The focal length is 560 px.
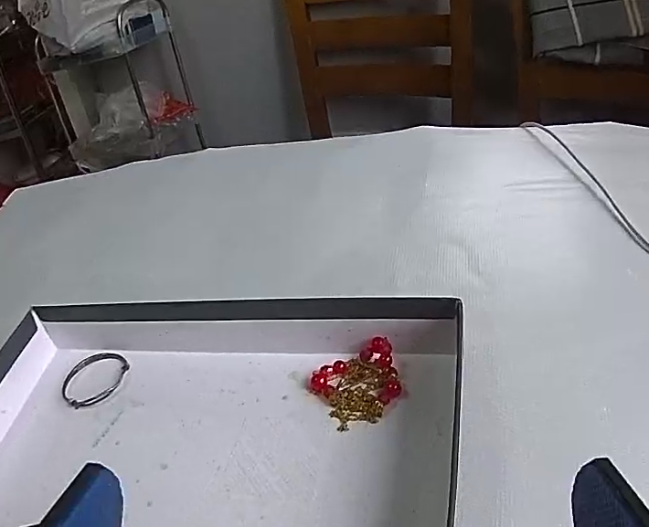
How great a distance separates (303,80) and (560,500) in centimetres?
116.5

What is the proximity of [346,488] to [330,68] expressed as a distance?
3.625ft

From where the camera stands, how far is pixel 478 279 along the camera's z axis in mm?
368

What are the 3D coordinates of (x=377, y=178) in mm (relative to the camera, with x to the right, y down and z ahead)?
(48, -78, 508)

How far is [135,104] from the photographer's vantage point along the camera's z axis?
1189 millimetres

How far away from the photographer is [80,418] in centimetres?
32.6

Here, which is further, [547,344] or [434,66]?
[434,66]

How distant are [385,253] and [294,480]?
7.67 inches

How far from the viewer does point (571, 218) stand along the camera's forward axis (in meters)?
0.404

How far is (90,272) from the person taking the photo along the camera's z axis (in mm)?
472

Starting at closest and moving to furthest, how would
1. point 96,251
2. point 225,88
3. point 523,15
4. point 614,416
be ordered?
1. point 614,416
2. point 96,251
3. point 523,15
4. point 225,88

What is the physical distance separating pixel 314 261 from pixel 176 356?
0.414 ft

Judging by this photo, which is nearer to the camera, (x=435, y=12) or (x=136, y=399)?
(x=136, y=399)

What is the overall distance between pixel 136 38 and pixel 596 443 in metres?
1.202

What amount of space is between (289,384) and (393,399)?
0.062 meters

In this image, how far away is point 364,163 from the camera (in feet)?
1.757

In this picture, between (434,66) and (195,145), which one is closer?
(434,66)

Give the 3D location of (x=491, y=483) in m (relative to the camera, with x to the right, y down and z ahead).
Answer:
(0.079, 0.104, 0.244)

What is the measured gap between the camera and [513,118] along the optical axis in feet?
3.785

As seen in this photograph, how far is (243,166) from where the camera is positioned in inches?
22.93

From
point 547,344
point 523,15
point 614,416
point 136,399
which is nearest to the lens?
point 614,416

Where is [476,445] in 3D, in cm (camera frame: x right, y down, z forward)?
(7.6, 9.0, 26.4)

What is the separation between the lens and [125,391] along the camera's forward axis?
13.28 inches
